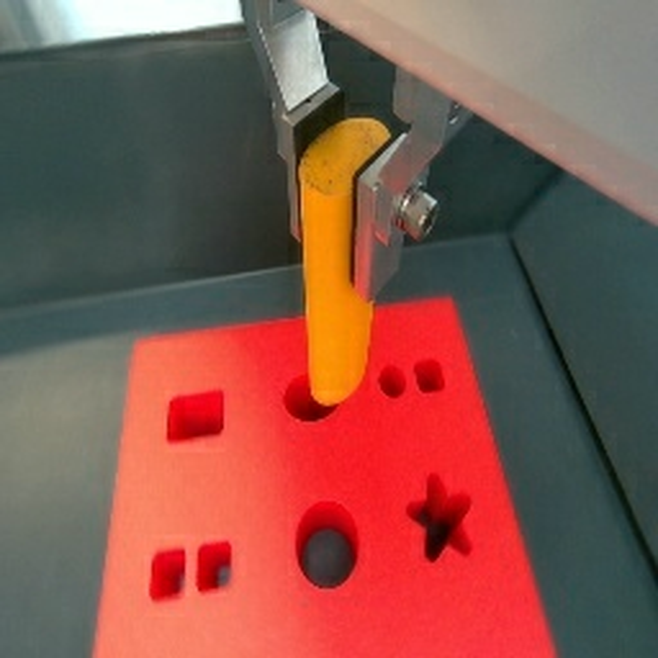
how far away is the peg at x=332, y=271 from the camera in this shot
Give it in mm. ~139 millimeters
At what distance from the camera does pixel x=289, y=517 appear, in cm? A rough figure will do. ~23 centimeters
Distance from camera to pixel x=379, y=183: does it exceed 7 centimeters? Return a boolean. true
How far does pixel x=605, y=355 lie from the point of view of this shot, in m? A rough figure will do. ~0.30 meters
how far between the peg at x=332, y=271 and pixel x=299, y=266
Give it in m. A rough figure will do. ~0.24 meters
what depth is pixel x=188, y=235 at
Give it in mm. ~344 millimeters
